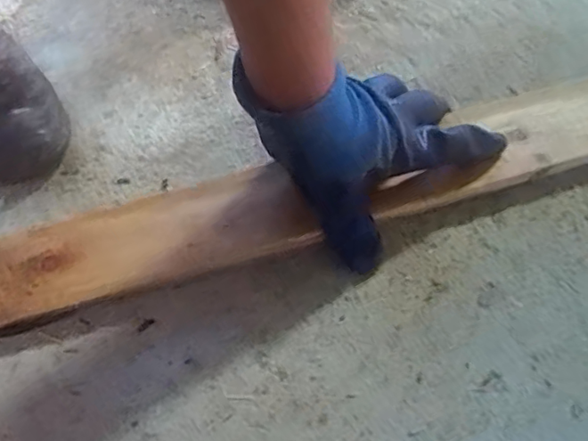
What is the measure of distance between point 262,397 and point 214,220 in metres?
0.115

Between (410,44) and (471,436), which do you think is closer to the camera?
(471,436)

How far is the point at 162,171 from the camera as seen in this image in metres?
0.397

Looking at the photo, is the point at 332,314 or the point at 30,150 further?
the point at 30,150

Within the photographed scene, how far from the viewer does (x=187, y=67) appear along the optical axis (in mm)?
445

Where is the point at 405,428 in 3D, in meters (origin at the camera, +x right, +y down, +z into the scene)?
(0.064, 0.119, 0.321)

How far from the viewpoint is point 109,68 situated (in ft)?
1.447

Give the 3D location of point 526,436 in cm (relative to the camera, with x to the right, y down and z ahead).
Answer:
(13.1, 12.2, 31.9)

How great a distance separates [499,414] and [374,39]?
297 mm

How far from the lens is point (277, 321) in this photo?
13.74 inches

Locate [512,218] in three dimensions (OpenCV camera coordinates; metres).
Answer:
(0.149, -0.001, 0.382)

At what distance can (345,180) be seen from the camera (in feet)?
0.977

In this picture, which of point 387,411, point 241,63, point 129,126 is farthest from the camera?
point 129,126

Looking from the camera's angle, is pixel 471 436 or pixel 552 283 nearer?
pixel 471 436

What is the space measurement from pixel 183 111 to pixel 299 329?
0.192m

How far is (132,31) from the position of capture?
460mm

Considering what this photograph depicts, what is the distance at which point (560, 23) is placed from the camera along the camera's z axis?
1.529 feet

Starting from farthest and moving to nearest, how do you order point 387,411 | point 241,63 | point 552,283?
point 552,283 > point 387,411 > point 241,63

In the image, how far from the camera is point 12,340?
13.46 inches

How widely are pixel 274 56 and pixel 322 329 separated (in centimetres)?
17.4

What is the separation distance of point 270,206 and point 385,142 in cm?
9.1

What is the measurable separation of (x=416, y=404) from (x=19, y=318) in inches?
9.60

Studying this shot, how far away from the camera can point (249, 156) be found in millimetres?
408
